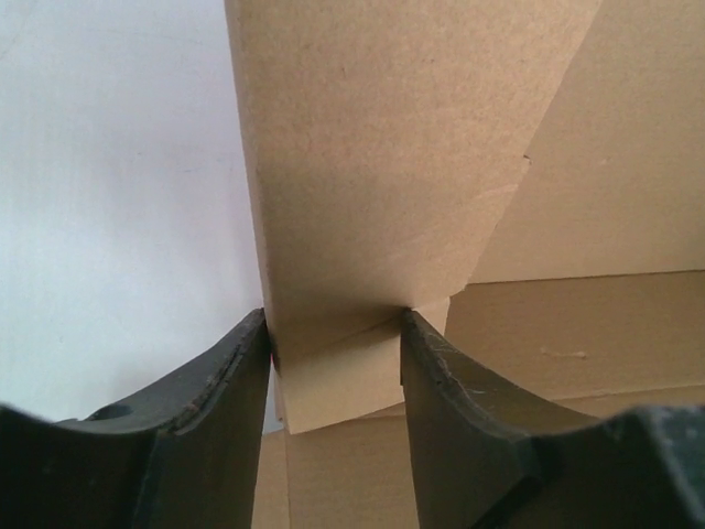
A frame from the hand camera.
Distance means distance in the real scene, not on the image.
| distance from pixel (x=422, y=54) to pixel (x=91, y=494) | 7.4 cm |
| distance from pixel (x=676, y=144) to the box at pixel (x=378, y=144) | 14.3 cm |
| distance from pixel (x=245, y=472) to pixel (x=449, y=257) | 7.1 cm |
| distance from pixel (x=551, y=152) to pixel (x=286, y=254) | 11.0 cm |
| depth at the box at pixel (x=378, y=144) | 8.8 cm |
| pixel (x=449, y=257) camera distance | 12.3 cm |
